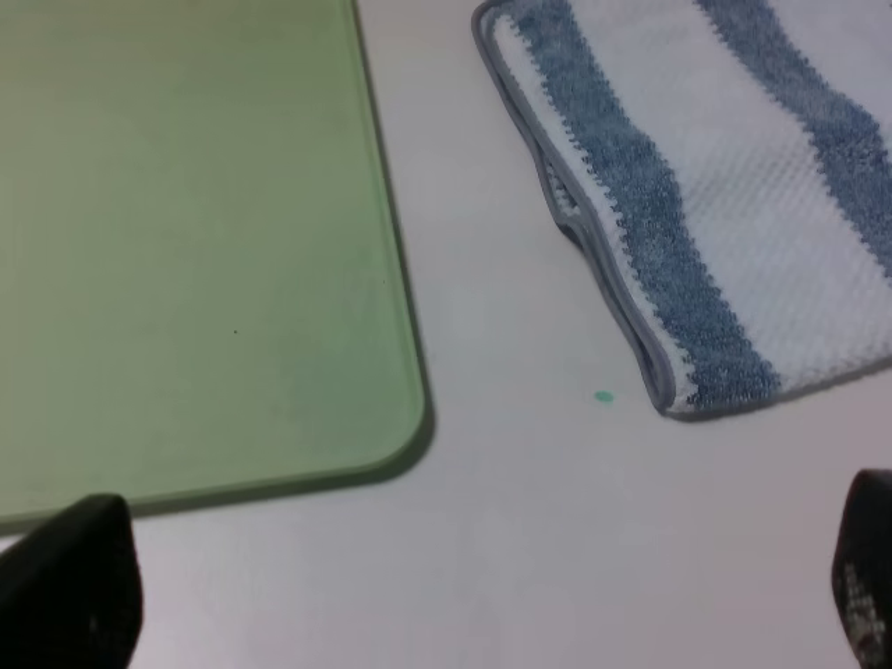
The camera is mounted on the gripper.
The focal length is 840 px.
Q: If the end effector travels 700mm straight along where it's pointed, does it stop short of the towel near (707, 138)? True or false?
A: false
Q: Relative to the hand, does the towel fall on the left or right?
A: right
